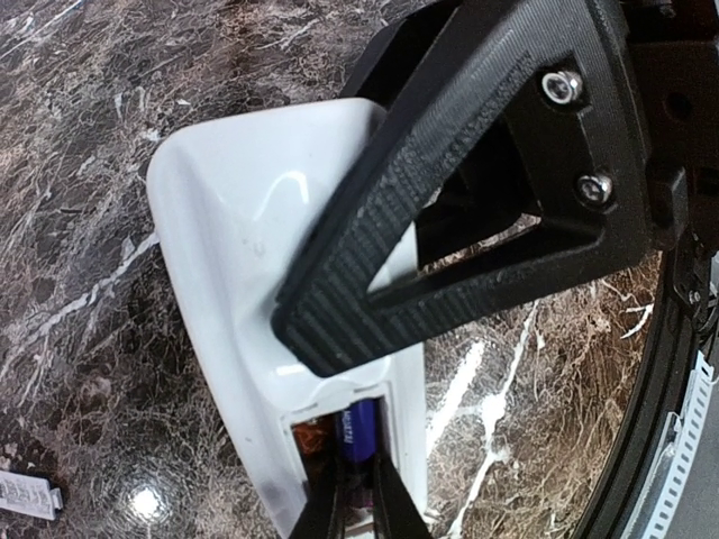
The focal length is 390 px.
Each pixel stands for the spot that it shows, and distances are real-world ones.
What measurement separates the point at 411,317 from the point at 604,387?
245mm

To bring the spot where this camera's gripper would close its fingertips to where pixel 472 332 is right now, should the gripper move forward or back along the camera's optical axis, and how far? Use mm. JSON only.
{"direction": "forward", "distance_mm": 123}

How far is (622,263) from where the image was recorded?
0.069m

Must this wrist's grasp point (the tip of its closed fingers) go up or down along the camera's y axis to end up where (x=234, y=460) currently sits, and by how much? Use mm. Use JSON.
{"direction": "down", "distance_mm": 42}

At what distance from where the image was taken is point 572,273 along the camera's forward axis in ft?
0.225

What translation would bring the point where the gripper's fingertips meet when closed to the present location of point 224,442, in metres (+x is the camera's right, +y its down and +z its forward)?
(-0.066, 0.033, 0.082)

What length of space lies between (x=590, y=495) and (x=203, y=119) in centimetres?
36.3

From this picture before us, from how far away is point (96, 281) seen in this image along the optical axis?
18.1 cm

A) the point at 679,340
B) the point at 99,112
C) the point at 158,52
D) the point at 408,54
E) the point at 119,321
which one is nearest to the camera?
the point at 408,54

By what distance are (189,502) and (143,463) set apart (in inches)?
1.23

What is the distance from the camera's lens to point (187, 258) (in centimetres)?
6.2

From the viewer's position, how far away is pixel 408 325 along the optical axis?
65 millimetres

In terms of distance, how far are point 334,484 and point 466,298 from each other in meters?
0.051

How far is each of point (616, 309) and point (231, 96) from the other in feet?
1.030

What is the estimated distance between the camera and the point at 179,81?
22.4 cm

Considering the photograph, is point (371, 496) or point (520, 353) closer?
point (371, 496)

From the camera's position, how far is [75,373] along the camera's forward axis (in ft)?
0.546

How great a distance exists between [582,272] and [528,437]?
0.181 m

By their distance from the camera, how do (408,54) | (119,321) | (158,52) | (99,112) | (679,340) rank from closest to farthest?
(408,54), (119,321), (99,112), (158,52), (679,340)

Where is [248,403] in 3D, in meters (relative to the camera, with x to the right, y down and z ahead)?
(-0.020, 0.026, 0.072)

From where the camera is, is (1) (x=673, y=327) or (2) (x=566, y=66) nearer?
(2) (x=566, y=66)

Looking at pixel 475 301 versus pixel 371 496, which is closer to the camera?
pixel 475 301

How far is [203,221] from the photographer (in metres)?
0.059

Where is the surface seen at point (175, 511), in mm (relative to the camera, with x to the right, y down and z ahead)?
(-90, 124, 159)

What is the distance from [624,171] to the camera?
5.9 centimetres

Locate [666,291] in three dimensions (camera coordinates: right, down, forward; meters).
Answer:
(0.282, 0.018, 0.263)

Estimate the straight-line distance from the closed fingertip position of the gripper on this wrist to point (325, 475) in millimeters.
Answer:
15
